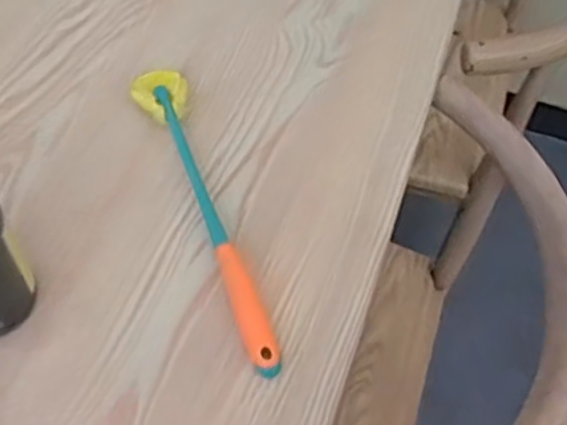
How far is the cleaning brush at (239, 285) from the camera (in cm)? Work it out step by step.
Edge pixels: (147, 72), (280, 367)
True span parallel to the image plane ≈ 28.4 cm
Span in pixels = √((280 - 147)² + (367 - 72)²) = 324 px
Focal length ≈ 740 px
Distance from the camera = focal length · true span / span in pixels = 740 · 28.4 / 324 = 64.9 cm
